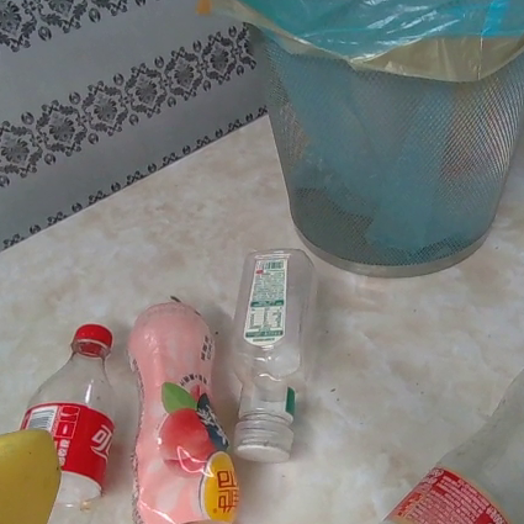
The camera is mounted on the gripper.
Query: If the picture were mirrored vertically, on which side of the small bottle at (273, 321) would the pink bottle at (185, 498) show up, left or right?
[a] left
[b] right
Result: a
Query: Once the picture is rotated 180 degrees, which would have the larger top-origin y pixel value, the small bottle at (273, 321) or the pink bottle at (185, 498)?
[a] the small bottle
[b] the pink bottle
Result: a
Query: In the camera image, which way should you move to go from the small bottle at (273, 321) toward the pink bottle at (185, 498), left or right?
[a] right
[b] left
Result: b
